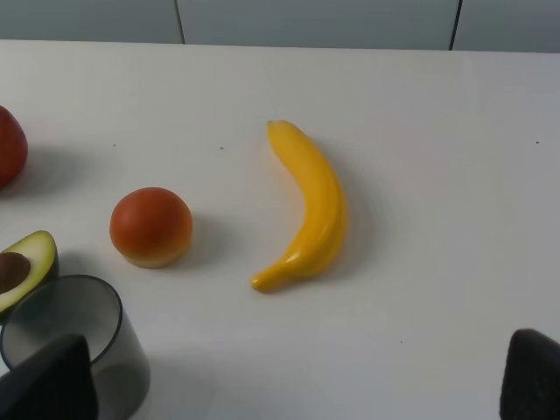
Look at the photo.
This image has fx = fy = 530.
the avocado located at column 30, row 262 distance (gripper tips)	35.7cm
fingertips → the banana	30.4cm
